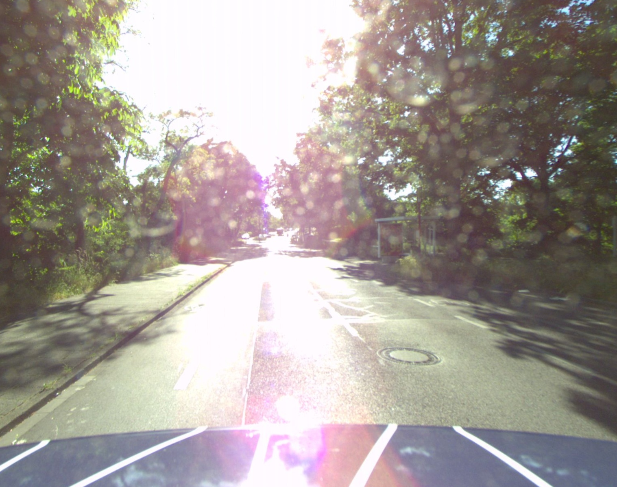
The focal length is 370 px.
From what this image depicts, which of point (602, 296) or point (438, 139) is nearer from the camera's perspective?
point (602, 296)

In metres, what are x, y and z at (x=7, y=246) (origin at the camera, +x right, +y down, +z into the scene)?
(-7.67, 0.08, 8.54)

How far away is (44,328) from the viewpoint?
6159mm

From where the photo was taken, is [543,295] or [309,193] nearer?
[543,295]

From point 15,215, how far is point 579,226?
86.4 feet

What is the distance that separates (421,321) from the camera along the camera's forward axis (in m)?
7.49

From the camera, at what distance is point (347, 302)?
30.9 feet

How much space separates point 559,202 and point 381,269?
43.4 ft

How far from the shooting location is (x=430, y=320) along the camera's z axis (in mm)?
7614

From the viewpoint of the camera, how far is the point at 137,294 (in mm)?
10073

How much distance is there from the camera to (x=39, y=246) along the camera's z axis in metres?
8.71

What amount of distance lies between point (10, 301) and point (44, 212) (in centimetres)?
540

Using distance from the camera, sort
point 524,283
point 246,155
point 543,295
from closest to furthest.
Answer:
point 543,295, point 524,283, point 246,155

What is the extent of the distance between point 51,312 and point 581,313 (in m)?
11.2

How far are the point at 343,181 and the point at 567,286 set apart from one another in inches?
693

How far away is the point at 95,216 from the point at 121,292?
9.47 ft

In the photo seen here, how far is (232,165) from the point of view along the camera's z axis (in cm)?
4671

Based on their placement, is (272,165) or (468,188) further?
(272,165)

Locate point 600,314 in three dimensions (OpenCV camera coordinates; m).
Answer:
(5.82, 1.42, 8.26)

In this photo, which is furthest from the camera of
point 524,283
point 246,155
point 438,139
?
point 246,155

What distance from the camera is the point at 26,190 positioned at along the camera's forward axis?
1073cm

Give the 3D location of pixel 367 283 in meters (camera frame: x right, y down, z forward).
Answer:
(1.90, 1.37, 12.94)

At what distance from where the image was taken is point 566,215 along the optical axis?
80.3 ft
